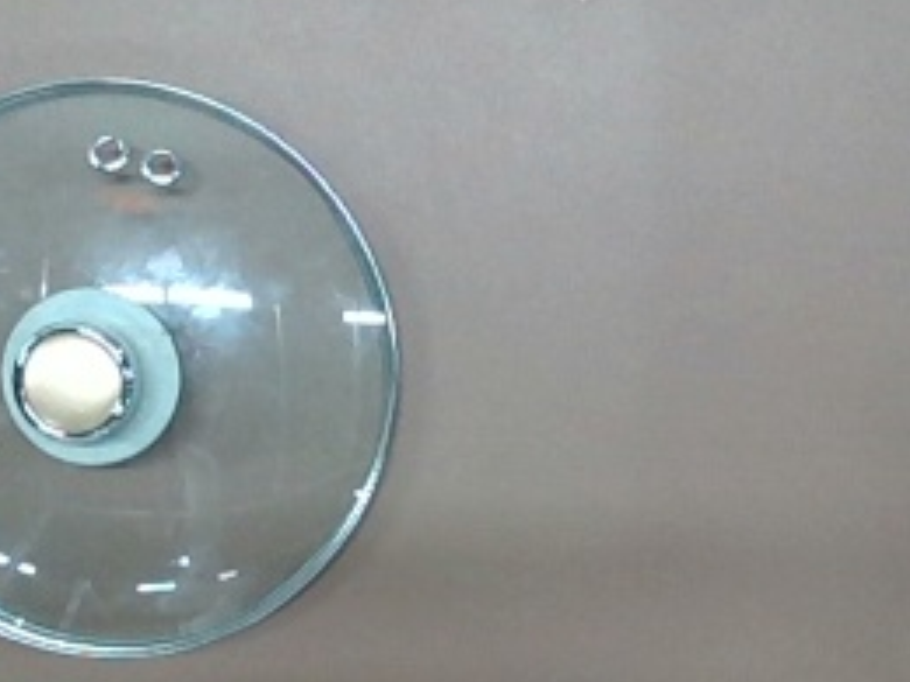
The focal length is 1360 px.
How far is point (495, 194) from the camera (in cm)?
54.9
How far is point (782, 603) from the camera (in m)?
0.57
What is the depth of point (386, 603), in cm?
56.8
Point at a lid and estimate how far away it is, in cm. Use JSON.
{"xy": [110, 347], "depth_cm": 50.5}
